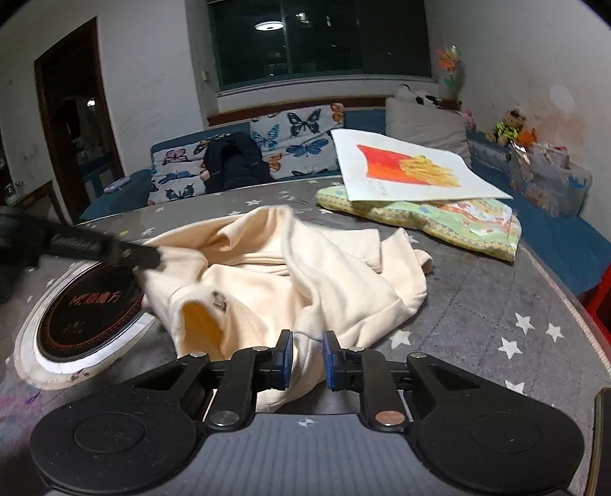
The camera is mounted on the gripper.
**Question:** What's the camera depth reading for the round black induction plate at pixel x=91, y=305, in centimetres? No need to be exact.
**Answer:** 30

**Question:** Estimate the true distance between the round black induction plate at pixel x=91, y=305 and the green patterned cushion at pixel x=438, y=221. In centimetres, please. No need to be exact.
**Answer:** 47

**Question:** Tell me the distance between the camera and the surface at x=533, y=233. In centimetres, please. No need to be exact.
**Answer:** 83

**Question:** What distance separates the surface at x=425, y=228 from the camera, in centimetres? No need to be exact.
**Answer:** 33

**Question:** Given 100 centimeters, is the surface at x=142, y=151 nearer the camera than that? True or false?
**Answer:** False.

**Question:** What distance separates the surface at x=533, y=233 from the surface at x=142, y=151, in centimetres? No need to be exact.
**Answer:** 249

**Question:** Looking at this photo, what's the depth of the surface at x=404, y=113, in centimetres? No need to be exact.
**Answer:** 154

**Question:** Does the green patterned cushion at pixel x=438, y=221 lie farther from the camera than the surface at x=131, y=99? True or false?
**Answer:** False.

